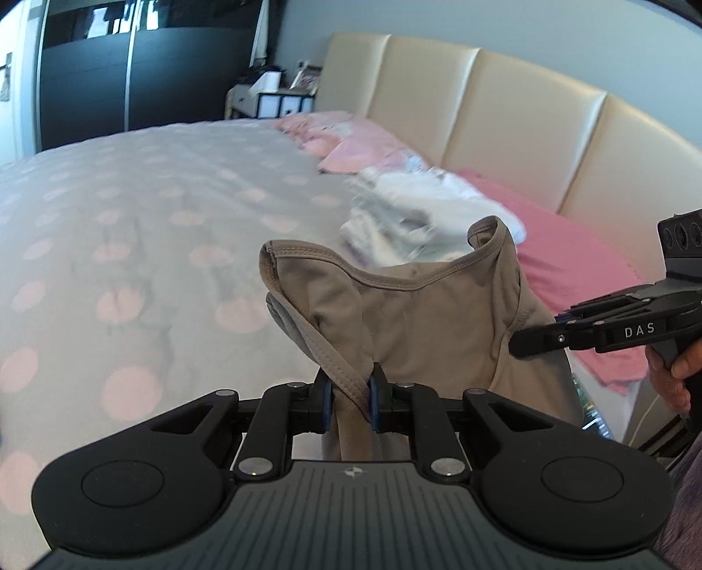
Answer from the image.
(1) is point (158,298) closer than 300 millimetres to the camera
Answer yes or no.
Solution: No
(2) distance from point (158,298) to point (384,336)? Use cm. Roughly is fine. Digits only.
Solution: 38
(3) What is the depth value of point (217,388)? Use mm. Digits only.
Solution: 324
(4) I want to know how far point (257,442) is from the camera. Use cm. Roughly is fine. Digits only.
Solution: 7
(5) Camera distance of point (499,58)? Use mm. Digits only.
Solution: 791
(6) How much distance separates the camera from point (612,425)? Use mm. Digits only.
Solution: 382
